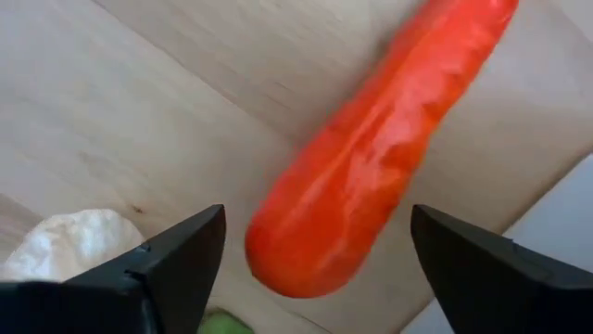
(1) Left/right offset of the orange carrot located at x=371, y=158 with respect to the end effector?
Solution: right 11 mm
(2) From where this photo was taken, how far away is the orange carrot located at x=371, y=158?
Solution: 87 mm
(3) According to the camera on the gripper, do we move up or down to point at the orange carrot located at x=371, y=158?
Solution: up
